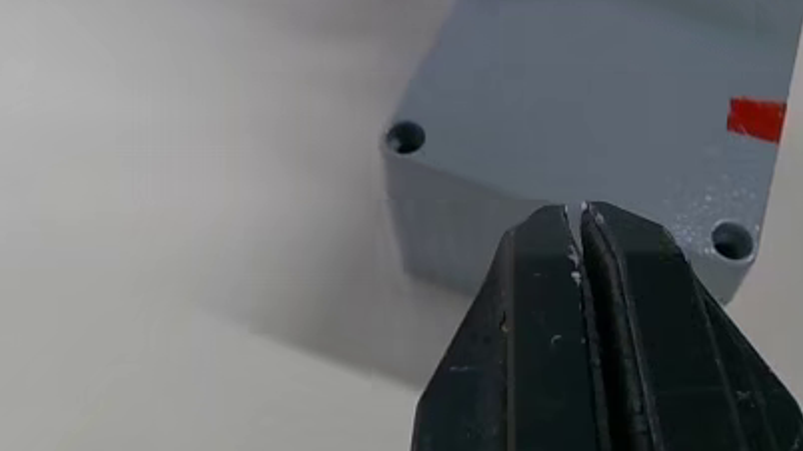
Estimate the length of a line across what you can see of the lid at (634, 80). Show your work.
Actual size: about 6.8 cm
Edges: (450, 14), (780, 133)
Apparent size = sqrt((780 - 450)^2 + (133 - 14)^2) = 351 px
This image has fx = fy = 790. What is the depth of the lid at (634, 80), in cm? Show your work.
Depth = focal length * actual size / apparent size = 790 * 6.8 / 351 = 15.3 cm
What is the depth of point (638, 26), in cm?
15.8
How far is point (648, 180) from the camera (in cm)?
13.9
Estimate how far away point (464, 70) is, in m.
0.151
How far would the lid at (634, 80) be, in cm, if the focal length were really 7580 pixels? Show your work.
Depth = focal length * actual size / apparent size = 7580 * 6.8 / 351 = 146.8 cm
